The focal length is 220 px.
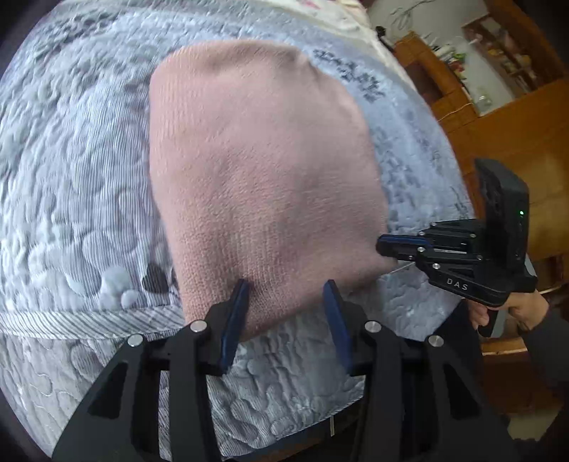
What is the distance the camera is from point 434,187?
0.37 metres

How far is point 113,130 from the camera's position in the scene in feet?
0.36

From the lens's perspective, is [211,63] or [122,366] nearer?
[122,366]

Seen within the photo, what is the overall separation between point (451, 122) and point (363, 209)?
1.85 metres

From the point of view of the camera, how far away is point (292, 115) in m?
0.14

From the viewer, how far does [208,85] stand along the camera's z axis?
11.2 centimetres

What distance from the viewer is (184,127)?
0.340ft

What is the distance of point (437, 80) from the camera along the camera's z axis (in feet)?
3.93

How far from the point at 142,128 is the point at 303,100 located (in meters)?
0.13

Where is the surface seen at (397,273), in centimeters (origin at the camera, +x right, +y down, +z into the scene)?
(14.5, 5.2, 25.5)

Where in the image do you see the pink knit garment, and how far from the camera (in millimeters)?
[263,170], 119 millimeters

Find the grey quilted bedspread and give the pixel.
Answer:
[71, 185]

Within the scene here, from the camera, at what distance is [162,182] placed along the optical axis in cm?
10.0

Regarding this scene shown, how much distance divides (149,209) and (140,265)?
33 millimetres

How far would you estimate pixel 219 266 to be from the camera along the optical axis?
0.11 meters

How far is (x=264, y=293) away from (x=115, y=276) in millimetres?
90

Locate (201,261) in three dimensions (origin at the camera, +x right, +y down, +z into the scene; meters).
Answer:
(-0.042, 0.014, 0.102)

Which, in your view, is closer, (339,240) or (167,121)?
(167,121)

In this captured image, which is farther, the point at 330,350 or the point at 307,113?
the point at 330,350
